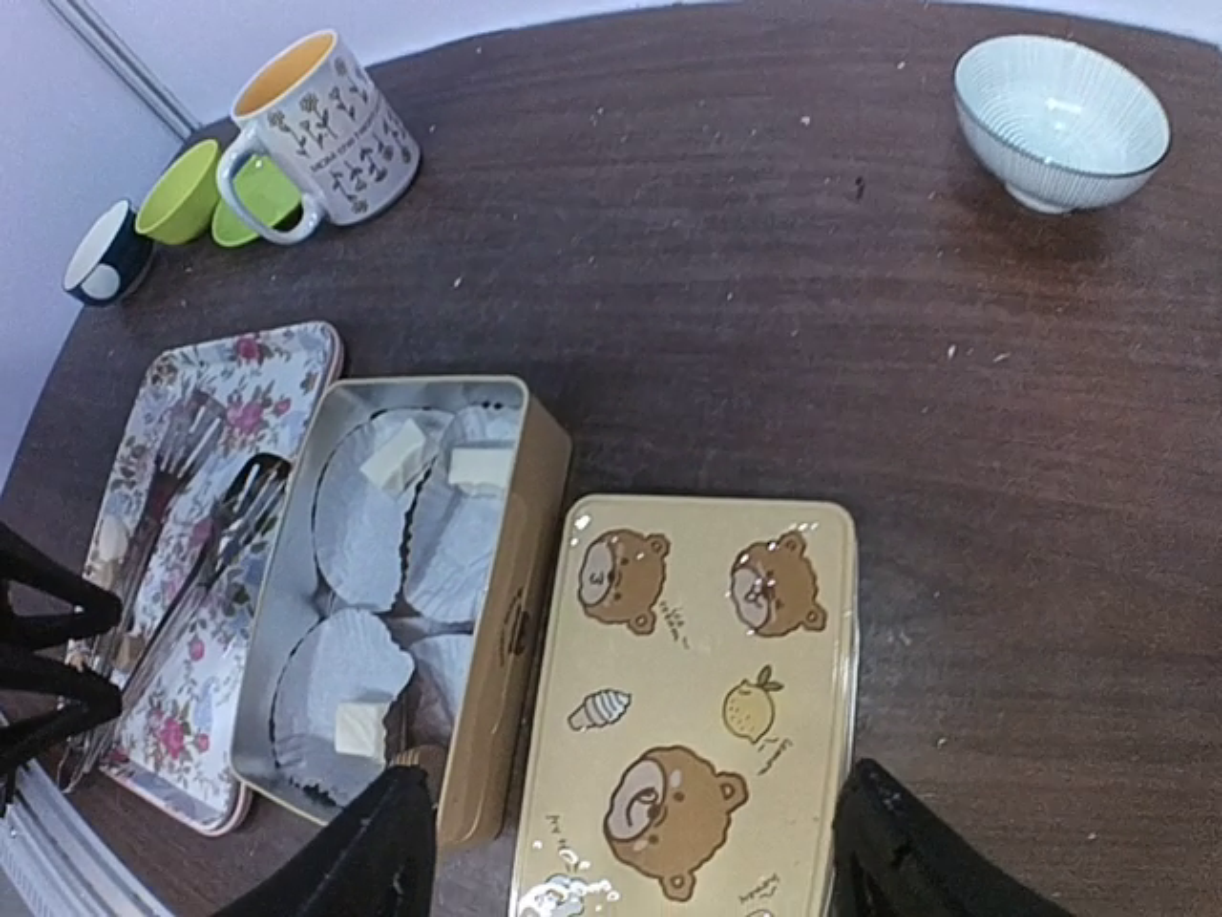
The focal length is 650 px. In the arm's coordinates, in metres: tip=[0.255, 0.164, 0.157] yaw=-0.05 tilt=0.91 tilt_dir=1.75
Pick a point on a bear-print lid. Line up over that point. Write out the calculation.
Bear-print lid: pixel (694, 740)
Where the gripper would land: (738, 773)
Gap right in the image ≈ -0.016 m
Gap up in the image ≈ 0.013 m
Image right, in the arm's axes = (cos(yaw), sin(yaw)) = (cos(-0.05), sin(-0.05)) = (0.999, -0.050)
Image up, in the arm's axes = (-sin(yaw), cos(yaw)) = (0.050, 0.999)
Move = gap right × image right + gap up × image up = -0.016 × (0.999, -0.050) + 0.013 × (0.050, 0.999) = (-0.015, 0.014) m
Target = tip + move = (0.255, 0.164) + (-0.015, 0.014) = (0.240, 0.178) m
Length of the move = √((-0.015)² + 0.014²) = 0.021 m
Lined up before moving (within 0.02 m)? 0.021 ≥ 0.02, so no
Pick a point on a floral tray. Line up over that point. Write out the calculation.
Floral tray: pixel (270, 377)
Where the gripper would land: (738, 773)
Gap right in the image ≈ -0.273 m
Gap up in the image ≈ 0.221 m
Image right, in the arm's axes = (cos(yaw), sin(yaw)) = (cos(-0.05), sin(-0.05)) = (0.999, -0.050)
Image up, in the arm's axes = (-sin(yaw), cos(yaw)) = (0.050, 0.999)
Move = gap right × image right + gap up × image up = -0.273 × (0.999, -0.050) + 0.221 × (0.050, 0.999) = (-0.262, 0.234) m
Target = tip + move = (0.255, 0.164) + (-0.262, 0.234) = (-0.007, 0.398) m
Length of the move = √((-0.262)² + 0.234²) = 0.351 m
Lined up before moving (within 0.02 m)? 0.351 ≥ 0.02, so no
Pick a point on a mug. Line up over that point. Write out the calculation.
Mug: pixel (312, 113)
Where the gripper would land: (738, 773)
Gap right in the image ≈ -0.205 m
Gap up in the image ≈ 0.340 m
Image right, in the arm's axes = (cos(yaw), sin(yaw)) = (cos(-0.05), sin(-0.05)) = (0.999, -0.050)
Image up, in the arm's axes = (-sin(yaw), cos(yaw)) = (0.050, 0.999)
Move = gap right × image right + gap up × image up = -0.205 × (0.999, -0.050) + 0.340 × (0.050, 0.999) = (-0.188, 0.350) m
Target = tip + move = (0.255, 0.164) + (-0.188, 0.350) = (0.067, 0.514) m
Length of the move = √((-0.188)² + 0.350²) = 0.397 m
Lined up before moving (within 0.02 m)? 0.397 ≥ 0.02, so no
